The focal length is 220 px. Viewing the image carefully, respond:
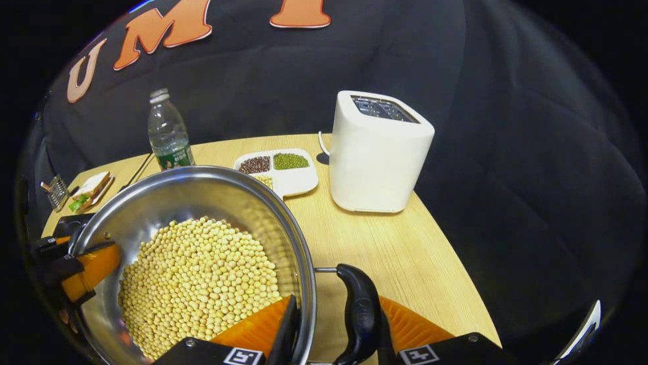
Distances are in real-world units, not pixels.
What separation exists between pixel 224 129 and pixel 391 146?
0.56 meters

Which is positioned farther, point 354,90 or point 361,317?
point 354,90

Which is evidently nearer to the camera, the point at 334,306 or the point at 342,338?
the point at 342,338

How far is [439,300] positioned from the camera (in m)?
0.19

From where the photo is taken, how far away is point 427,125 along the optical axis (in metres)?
0.26

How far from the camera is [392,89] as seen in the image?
0.59 meters

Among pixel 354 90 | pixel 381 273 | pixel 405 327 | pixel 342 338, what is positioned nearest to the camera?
pixel 405 327

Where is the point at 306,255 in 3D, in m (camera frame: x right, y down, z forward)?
(-0.011, 0.050, 0.121)

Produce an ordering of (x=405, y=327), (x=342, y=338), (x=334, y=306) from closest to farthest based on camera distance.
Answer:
1. (x=405, y=327)
2. (x=342, y=338)
3. (x=334, y=306)

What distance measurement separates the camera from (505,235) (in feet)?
1.46

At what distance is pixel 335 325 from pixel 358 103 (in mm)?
341

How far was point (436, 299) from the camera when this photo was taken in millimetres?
193

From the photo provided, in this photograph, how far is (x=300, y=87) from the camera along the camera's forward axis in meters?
0.58

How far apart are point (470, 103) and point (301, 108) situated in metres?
0.53

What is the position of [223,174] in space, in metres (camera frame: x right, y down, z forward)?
(-0.101, -0.011, 0.198)

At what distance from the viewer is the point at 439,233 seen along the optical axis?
28.9 centimetres

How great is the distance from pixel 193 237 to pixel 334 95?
22.66 inches

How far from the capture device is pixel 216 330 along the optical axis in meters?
0.12

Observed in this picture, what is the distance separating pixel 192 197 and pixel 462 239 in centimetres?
76.2

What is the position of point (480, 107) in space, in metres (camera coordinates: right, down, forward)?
(0.465, -0.275, 0.482)

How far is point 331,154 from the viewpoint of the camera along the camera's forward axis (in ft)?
1.20

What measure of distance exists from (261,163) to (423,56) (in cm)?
60.9

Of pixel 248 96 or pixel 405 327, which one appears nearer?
pixel 405 327
